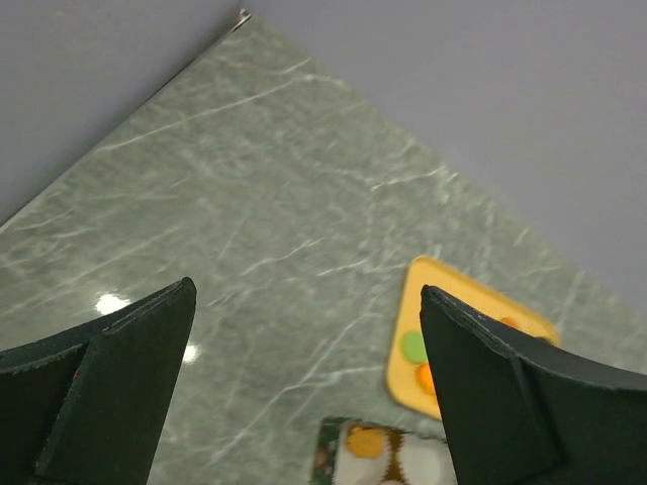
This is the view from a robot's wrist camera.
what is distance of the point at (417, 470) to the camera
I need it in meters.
0.487 meters
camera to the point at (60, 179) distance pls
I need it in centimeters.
43.9 centimeters
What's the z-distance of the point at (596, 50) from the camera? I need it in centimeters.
49.4 centimeters
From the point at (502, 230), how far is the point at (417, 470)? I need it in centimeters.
44.2 centimeters
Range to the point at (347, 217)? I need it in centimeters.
58.6 centimeters
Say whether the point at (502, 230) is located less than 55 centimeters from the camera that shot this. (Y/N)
N
